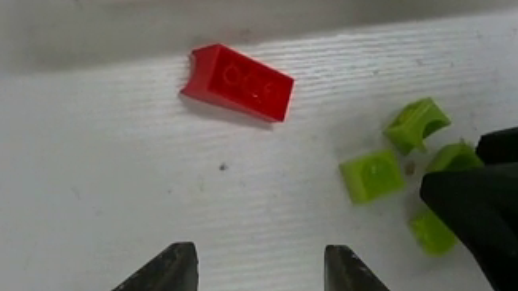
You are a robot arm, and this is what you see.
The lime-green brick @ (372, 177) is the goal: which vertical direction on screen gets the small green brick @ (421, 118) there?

down

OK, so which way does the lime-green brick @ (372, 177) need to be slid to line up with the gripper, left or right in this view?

left

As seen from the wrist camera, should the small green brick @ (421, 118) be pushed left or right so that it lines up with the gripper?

left

